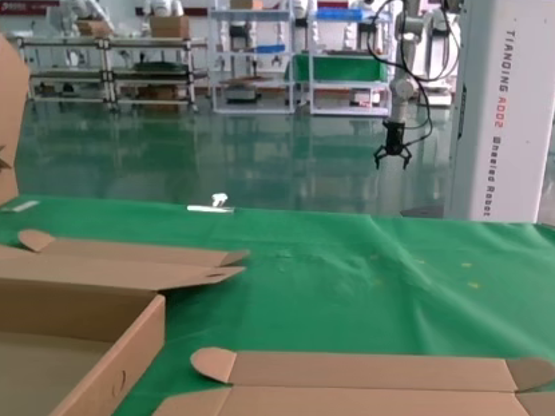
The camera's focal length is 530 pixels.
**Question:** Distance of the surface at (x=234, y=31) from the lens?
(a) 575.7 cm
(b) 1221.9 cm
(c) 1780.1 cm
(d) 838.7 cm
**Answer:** a

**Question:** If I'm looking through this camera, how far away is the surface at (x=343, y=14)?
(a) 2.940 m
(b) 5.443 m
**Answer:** b

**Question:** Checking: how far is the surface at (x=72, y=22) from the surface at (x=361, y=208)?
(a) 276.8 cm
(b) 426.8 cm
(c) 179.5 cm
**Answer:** b

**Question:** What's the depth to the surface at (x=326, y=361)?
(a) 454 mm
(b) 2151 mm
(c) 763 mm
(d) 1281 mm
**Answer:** a

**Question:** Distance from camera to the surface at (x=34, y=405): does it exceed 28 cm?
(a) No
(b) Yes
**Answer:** b

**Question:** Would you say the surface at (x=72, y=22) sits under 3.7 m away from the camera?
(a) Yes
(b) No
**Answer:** b

